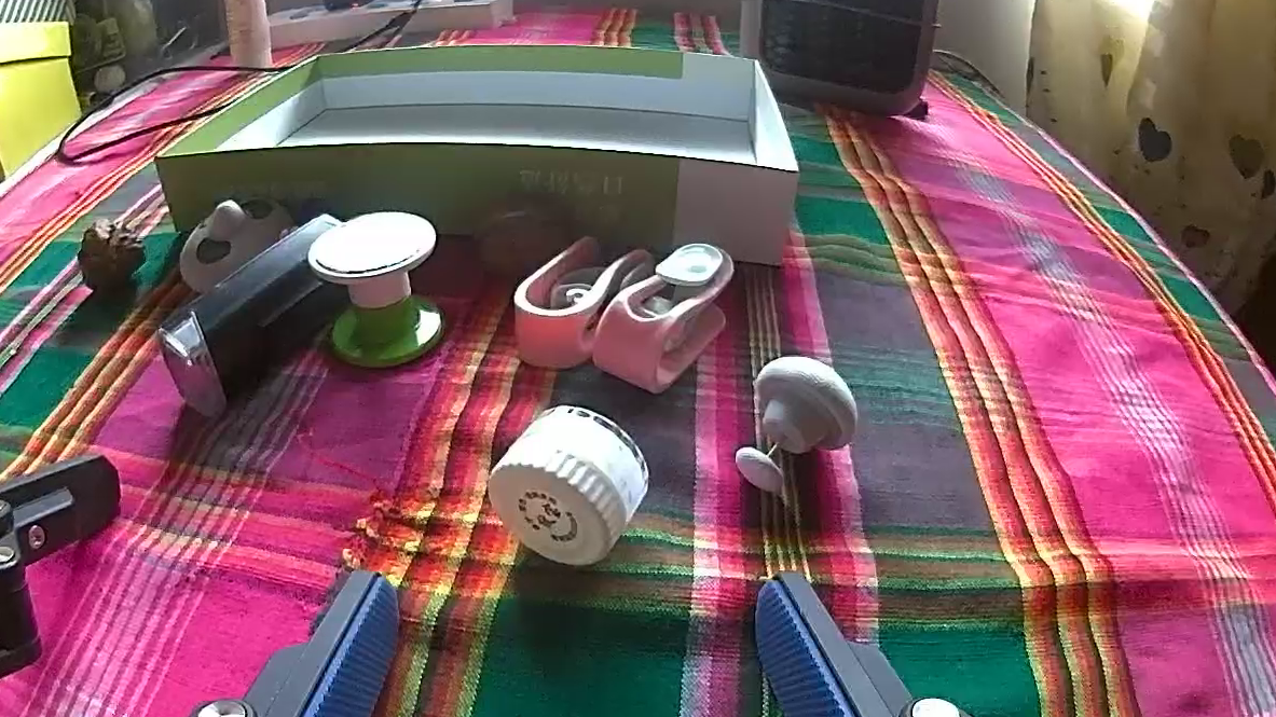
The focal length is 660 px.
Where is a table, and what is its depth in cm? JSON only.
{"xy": [1062, 361], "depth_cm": 17.9}
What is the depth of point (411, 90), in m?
0.322
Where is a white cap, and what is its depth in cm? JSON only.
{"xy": [568, 485], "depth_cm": 11.6}
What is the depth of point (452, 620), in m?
0.122
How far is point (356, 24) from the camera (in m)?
0.493
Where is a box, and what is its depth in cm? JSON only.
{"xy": [469, 167], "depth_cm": 20.2}
